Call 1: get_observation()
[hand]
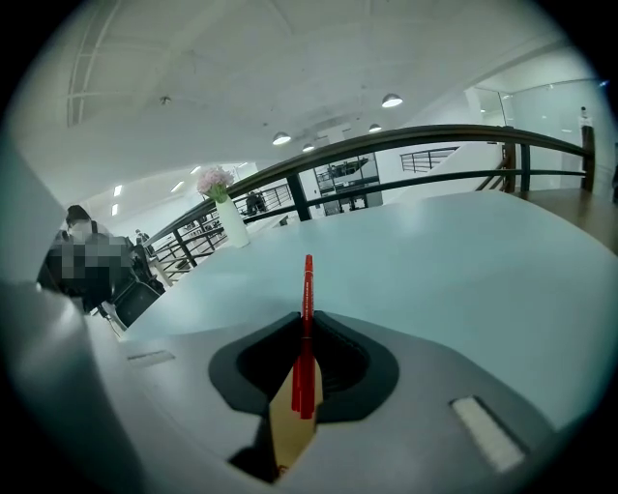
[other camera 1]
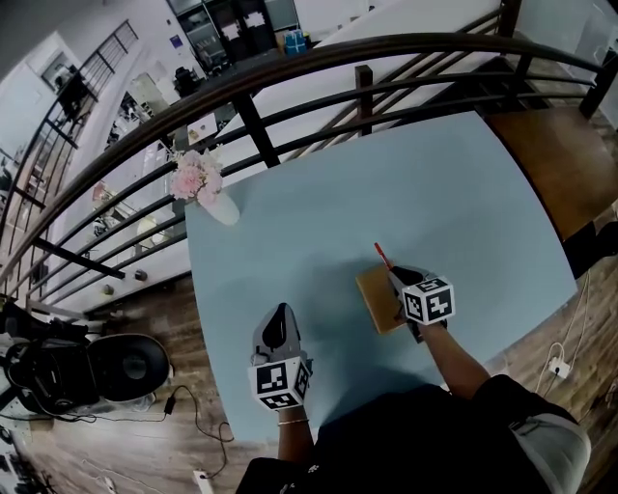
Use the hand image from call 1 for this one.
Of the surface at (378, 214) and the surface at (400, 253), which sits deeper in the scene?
The surface at (378, 214).
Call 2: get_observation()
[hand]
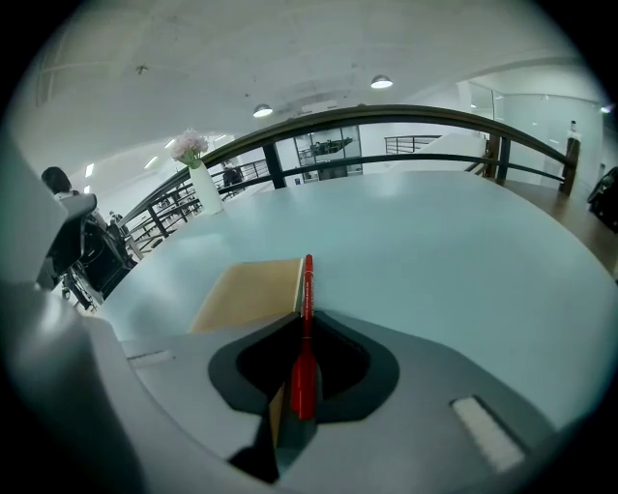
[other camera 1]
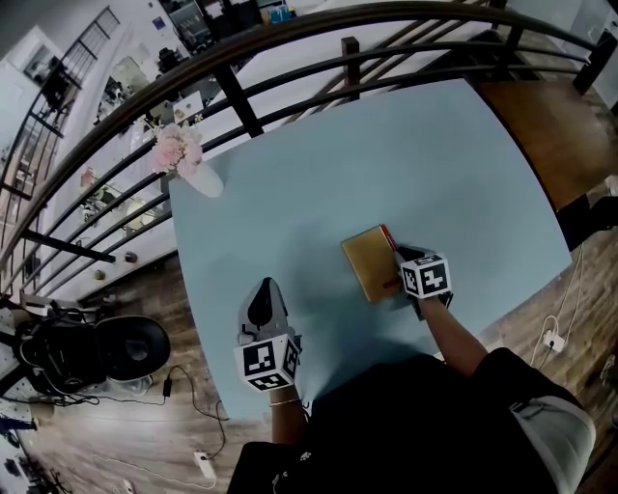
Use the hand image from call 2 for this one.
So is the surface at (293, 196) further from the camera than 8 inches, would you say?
Yes.
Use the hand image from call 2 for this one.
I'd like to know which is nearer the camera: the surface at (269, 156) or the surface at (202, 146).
The surface at (202, 146).
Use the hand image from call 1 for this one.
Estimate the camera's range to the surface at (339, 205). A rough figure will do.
295 inches.
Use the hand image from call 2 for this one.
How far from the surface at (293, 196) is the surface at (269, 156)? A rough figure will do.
16 inches.
